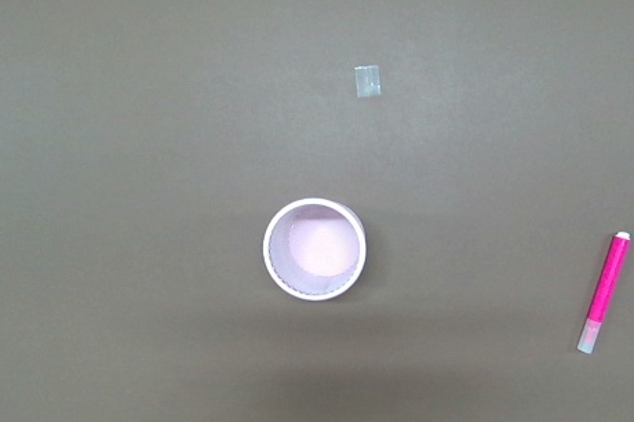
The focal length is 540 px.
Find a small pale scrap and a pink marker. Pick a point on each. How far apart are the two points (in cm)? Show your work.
Small pale scrap: at (367, 73), depth: about 53.5 cm
Pink marker: at (618, 248), depth: about 54.6 cm
Offset in the image plane: about 31.2 cm
Depth offset = 54.6 - 53.5 = 1.1 cm
Distance = sqrt(offset in the image plane^2 + depth offset^2) = sqrt(31.2^2 + 1.1^2) = 31.2 cm
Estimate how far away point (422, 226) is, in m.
0.56
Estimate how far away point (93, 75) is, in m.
0.54
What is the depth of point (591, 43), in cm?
52.5
